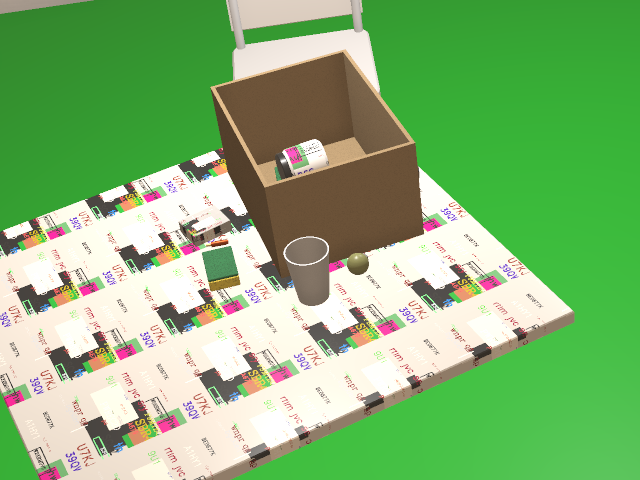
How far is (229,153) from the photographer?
9.048 ft

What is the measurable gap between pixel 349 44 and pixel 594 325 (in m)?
1.187

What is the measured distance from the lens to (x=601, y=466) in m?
3.274

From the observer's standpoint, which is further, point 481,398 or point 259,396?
point 481,398

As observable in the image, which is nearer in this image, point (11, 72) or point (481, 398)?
point (481, 398)

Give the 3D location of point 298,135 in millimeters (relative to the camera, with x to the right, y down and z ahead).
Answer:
(-47, -228, 2870)

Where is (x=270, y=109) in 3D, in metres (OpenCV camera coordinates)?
(-0.106, -0.278, 2.809)

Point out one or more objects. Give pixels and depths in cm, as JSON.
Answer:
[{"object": "jar", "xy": [301, 159], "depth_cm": 268.4}, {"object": "box", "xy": [205, 225], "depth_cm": 268.9}]

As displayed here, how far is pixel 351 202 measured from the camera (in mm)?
2517

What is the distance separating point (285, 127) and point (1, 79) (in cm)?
266.0

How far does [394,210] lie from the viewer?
2562 mm

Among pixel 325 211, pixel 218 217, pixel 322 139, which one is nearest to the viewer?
pixel 325 211

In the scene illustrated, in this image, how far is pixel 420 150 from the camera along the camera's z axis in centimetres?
445.2

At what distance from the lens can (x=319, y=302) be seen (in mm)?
2488

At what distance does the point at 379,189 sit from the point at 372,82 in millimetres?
1482

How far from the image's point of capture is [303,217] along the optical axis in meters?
2.501

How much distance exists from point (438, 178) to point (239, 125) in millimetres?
1607

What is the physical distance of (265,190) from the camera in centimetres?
243.7
